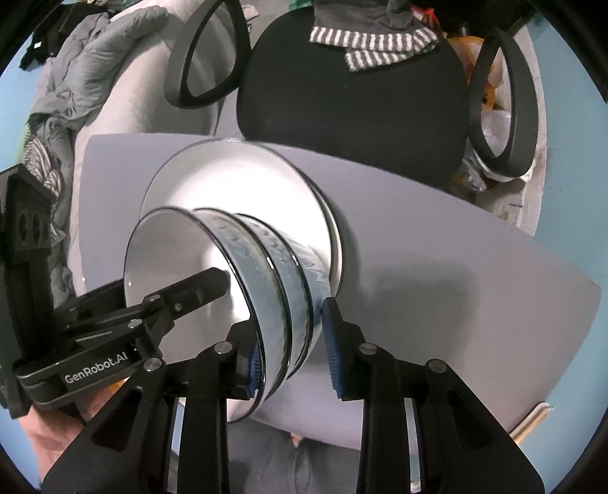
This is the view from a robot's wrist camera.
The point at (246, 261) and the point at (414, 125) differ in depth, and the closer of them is the point at (246, 261).
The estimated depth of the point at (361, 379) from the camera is 68 millimetres.
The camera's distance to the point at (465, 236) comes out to 172 millimetres.
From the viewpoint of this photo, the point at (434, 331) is 199 millimetres away.
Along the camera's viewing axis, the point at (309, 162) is 195 millimetres out.
